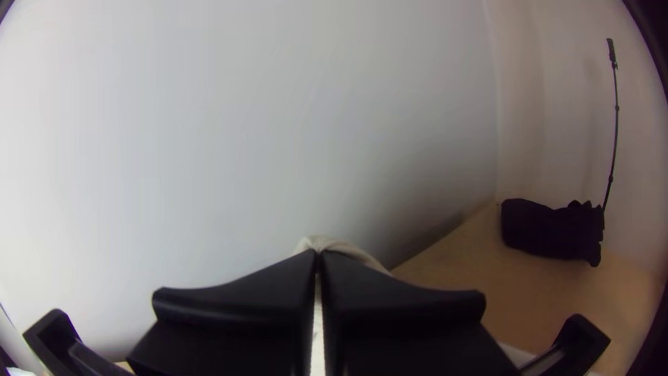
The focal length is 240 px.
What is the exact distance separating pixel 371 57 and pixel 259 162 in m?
0.284

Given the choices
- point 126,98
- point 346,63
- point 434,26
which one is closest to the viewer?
point 126,98

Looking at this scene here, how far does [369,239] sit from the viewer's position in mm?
492

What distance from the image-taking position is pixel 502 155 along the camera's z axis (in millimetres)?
721

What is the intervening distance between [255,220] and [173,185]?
14.1 centimetres

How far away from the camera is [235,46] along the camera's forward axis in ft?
0.960

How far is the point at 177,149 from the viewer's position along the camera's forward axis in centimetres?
29.9

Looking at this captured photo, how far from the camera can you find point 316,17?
32.8 cm

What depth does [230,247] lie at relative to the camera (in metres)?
0.370

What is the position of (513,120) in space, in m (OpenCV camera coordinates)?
(0.730, -0.267, 0.638)

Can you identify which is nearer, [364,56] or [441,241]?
[364,56]

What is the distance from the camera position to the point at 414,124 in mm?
476

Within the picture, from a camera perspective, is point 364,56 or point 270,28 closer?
point 270,28

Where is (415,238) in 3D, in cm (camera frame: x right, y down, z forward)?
(25.1, 11.6, 56.9)

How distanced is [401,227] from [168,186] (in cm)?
48.2

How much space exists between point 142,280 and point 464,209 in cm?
85.5

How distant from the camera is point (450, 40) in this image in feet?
1.569
